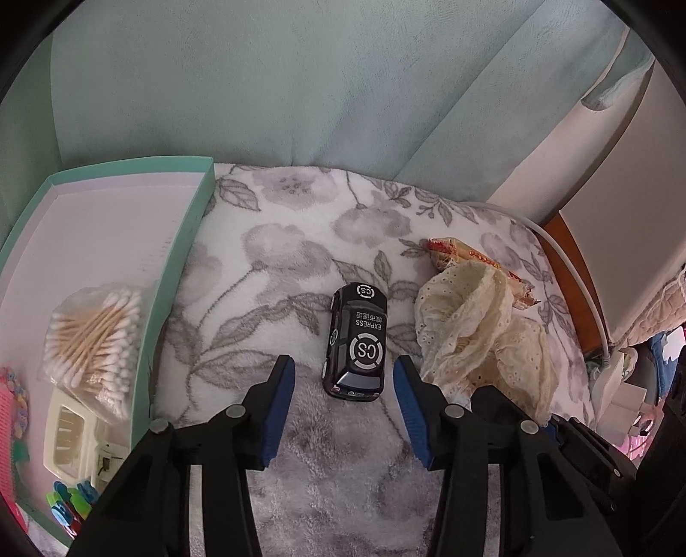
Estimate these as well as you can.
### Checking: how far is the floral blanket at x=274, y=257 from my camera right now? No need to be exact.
178 millimeters

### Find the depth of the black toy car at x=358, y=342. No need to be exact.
132 millimeters

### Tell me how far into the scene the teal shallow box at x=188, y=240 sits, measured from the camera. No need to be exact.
154 millimeters

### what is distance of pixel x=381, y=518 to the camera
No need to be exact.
107 millimeters

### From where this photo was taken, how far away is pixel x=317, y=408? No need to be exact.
135 millimeters

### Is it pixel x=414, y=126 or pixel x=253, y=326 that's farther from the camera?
pixel x=414, y=126

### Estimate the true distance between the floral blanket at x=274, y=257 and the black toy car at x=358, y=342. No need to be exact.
87 millimeters

